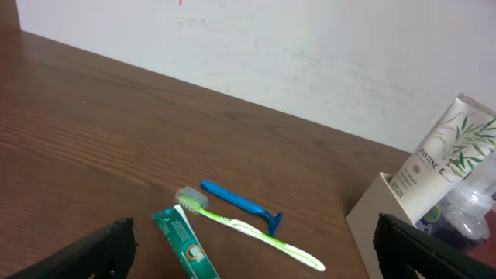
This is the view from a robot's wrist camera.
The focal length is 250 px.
Input: Suppose the image is cut down the middle and the two halves trade places. Would the green toothpaste tube then sit in the left-hand half?
Output: no
Input: In the camera's view, which way, left or right, should the green toothpaste tube be pushed to move it toward the gripper?
Output: right
